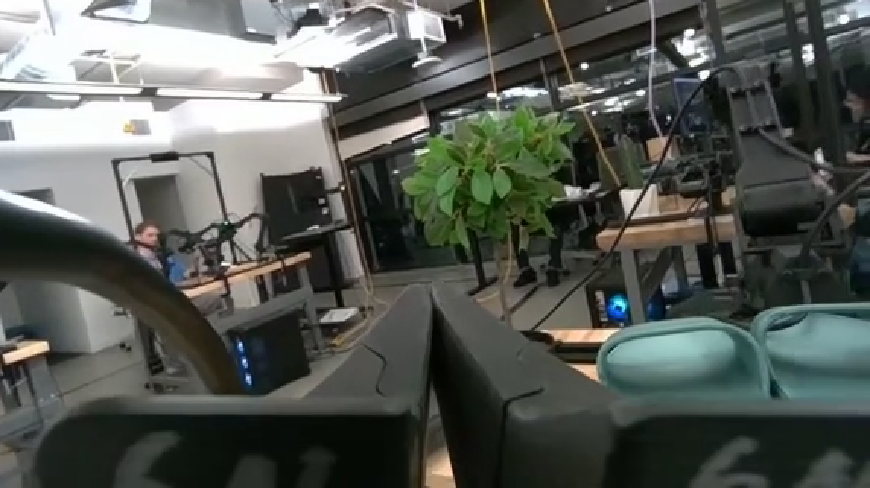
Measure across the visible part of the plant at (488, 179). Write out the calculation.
Physical span: about 15.1 cm
Endpoints: (488, 114), (488, 236)
Span in the image = 236 - 114 = 122 px
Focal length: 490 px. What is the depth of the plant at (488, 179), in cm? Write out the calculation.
Distance from the camera = focal length * physical span / span in the image = 490 * 15.1 / 122 = 60.6 cm
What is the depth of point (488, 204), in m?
0.58
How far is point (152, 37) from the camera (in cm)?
364.0
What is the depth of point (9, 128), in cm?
450.0
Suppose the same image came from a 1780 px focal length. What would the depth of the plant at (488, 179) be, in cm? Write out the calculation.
Distance from the camera = focal length * physical span / span in the image = 1780 * 15.1 / 122 = 220.3 cm
